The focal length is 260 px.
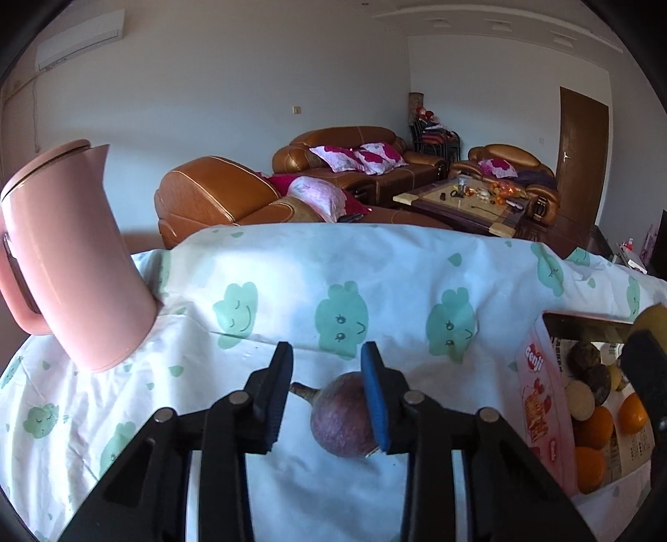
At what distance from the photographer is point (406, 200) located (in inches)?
58.48

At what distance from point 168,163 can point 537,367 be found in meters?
2.37

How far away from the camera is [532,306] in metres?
0.17

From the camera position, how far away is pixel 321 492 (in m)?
0.11

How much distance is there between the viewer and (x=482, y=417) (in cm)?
6.2

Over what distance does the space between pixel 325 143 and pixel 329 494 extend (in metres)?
2.72

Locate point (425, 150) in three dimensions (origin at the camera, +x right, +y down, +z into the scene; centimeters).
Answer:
(153.4, -207.7, 333.7)

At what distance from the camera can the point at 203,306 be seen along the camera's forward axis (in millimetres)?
229

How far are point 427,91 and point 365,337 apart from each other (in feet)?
15.59

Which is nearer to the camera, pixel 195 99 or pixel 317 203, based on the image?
pixel 317 203

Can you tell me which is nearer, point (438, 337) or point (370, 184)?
point (438, 337)

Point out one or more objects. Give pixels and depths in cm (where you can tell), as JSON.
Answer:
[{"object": "purple passion fruit", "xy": [340, 419]}, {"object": "pink jug", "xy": [71, 259]}, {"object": "open cardboard box", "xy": [540, 400]}, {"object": "white tablecloth", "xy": [292, 271], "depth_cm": 21.8}]

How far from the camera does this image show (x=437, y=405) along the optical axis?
0.07 metres

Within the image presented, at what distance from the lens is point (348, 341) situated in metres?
0.20

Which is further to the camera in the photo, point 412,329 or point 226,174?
point 226,174

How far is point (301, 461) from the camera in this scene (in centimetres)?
12.8

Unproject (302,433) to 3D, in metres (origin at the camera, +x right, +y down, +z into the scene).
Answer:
(-0.015, 0.096, 0.144)

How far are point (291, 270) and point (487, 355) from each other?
0.18m
